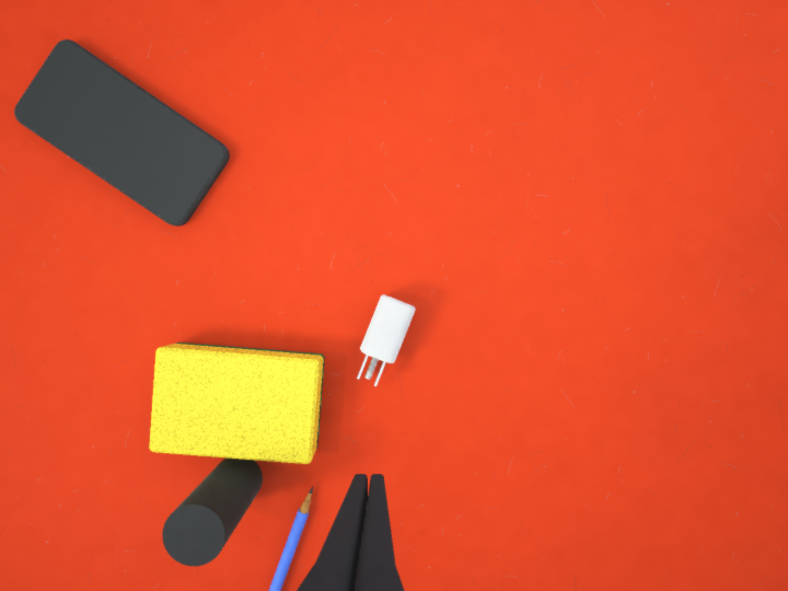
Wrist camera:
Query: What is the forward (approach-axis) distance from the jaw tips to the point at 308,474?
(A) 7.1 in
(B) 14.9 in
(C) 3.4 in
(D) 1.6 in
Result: (A)
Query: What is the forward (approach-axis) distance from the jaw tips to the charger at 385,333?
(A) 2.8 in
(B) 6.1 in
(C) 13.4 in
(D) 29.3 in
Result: (B)
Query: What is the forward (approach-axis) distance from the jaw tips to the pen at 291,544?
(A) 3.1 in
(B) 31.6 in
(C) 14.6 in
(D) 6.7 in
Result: (D)
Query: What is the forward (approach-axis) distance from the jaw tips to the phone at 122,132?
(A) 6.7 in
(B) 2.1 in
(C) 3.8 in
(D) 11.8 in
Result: (A)
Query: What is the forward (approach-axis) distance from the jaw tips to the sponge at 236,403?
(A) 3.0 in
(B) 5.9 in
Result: (B)
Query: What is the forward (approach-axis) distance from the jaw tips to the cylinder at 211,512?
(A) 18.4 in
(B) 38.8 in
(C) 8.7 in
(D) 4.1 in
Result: (D)
